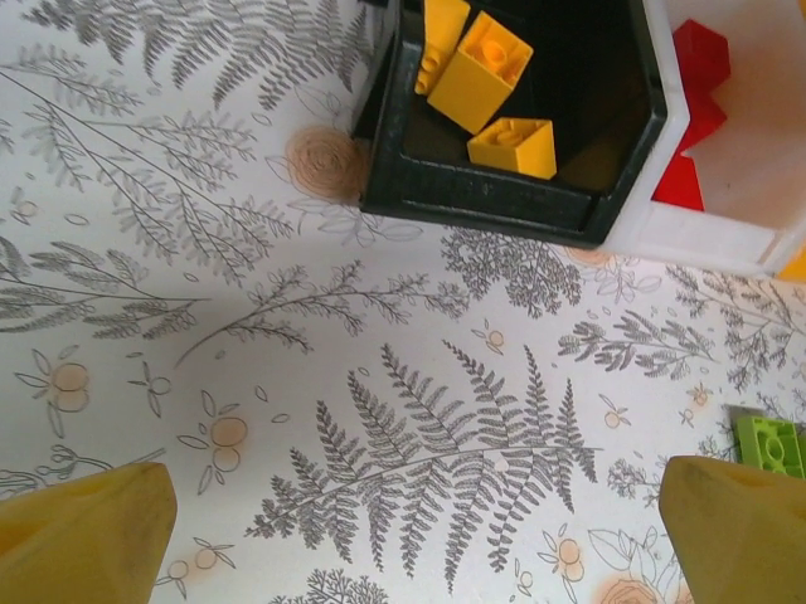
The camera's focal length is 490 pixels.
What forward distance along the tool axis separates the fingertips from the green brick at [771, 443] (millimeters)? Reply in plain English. The axial distance from the jaws to the green brick at [771, 443] is 137 millimeters.
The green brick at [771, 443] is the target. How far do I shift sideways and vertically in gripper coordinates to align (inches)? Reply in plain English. To line the gripper up with the green brick at [771, 443] in its own frame, it should move 7.8 inches to the right and 4.5 inches down.
